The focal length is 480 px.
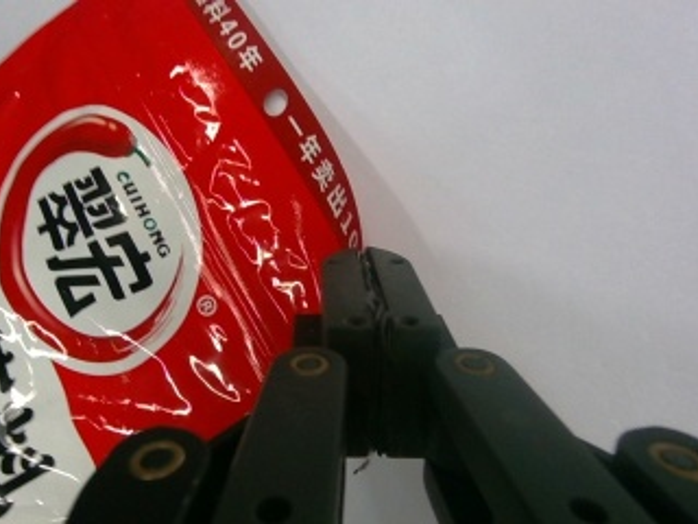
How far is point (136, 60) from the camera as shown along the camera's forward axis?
5.48 inches

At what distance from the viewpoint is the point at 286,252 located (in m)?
0.122

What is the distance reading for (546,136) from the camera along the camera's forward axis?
0.419 ft

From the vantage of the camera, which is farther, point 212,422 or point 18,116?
point 18,116

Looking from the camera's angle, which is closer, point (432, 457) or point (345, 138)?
point (432, 457)

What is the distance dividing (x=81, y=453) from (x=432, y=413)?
0.098 metres

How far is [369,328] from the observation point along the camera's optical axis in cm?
8.0

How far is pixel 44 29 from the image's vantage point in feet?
0.501

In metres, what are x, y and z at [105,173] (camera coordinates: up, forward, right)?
(0.026, 0.133, -0.071)

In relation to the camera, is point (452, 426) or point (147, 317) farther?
point (147, 317)

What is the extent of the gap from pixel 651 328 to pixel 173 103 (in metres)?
0.138

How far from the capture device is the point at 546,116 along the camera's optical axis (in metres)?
0.129

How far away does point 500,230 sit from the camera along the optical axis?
0.125 metres

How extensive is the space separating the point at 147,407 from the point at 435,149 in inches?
4.07

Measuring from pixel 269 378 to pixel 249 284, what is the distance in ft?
0.184

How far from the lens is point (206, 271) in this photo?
0.123m

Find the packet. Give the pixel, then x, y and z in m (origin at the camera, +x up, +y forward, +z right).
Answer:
(79, 239), at (0.007, 0.131, -0.077)

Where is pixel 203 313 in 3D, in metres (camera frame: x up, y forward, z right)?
(-0.013, 0.122, -0.038)
